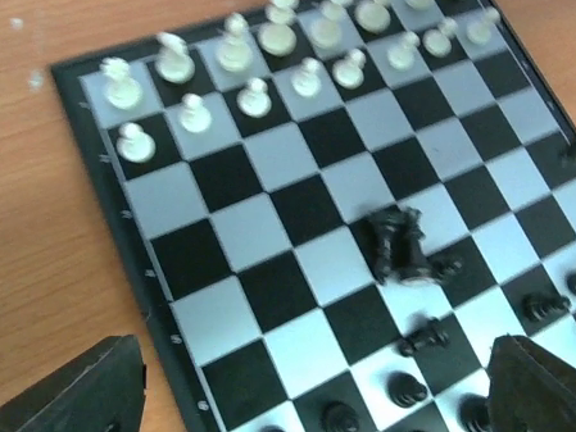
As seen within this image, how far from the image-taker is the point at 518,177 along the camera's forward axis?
288mm

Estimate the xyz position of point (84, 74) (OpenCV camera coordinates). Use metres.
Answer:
(-0.108, -0.075, 0.267)

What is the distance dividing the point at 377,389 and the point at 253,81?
0.164m

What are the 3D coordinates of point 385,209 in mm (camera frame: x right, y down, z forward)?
(53, -4, 269)

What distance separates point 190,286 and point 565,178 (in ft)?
0.743

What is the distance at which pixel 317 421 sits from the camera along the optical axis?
0.772 feet

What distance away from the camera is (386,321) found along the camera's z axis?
0.252 meters

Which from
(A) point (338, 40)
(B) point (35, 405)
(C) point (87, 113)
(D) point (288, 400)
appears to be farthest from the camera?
(A) point (338, 40)

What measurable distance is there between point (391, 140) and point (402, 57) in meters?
0.053

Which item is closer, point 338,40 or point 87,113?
point 87,113

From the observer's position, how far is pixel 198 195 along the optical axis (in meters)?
0.256

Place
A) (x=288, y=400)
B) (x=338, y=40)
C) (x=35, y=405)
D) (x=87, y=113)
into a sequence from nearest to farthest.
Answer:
(x=35, y=405) < (x=288, y=400) < (x=87, y=113) < (x=338, y=40)

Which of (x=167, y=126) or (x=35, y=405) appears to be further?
(x=167, y=126)

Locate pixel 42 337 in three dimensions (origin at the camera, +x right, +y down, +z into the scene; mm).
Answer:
(-114, 57, 243)

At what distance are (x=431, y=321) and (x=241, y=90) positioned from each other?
15.9 centimetres

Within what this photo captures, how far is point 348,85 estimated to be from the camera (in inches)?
11.19

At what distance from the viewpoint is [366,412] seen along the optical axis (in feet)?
0.785

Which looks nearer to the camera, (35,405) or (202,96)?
(35,405)

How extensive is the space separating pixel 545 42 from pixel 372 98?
0.513 ft

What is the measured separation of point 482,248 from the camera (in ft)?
0.892

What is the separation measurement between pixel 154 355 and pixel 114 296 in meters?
0.035

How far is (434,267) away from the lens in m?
0.254

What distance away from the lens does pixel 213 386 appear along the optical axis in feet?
0.765
